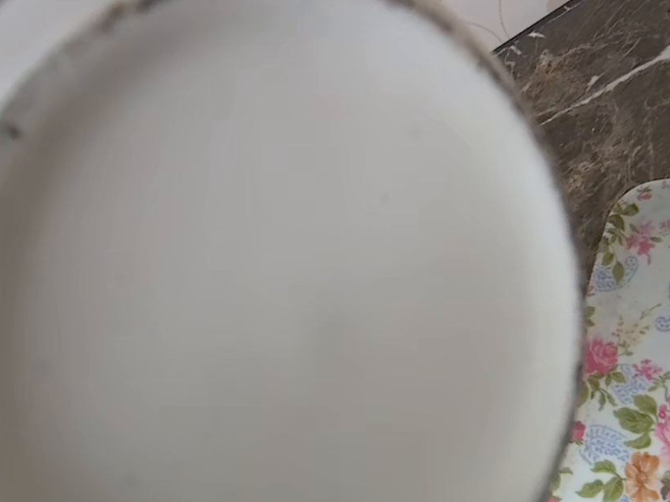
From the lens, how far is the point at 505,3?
0.536 m

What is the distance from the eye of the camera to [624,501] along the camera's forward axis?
0.905ft

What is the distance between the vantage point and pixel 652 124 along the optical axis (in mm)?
366

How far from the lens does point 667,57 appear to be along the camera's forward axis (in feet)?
1.242

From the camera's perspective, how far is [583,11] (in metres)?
0.462
